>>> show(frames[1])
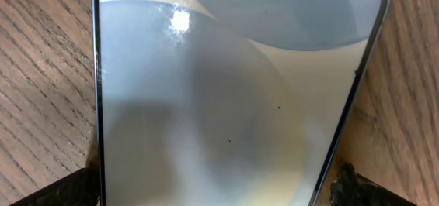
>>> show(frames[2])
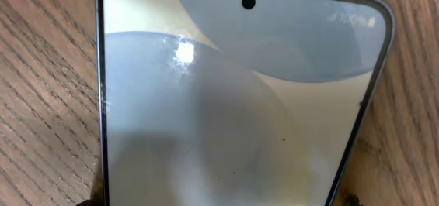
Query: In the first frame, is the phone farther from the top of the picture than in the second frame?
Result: No
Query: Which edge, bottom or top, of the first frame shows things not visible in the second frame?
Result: Bottom
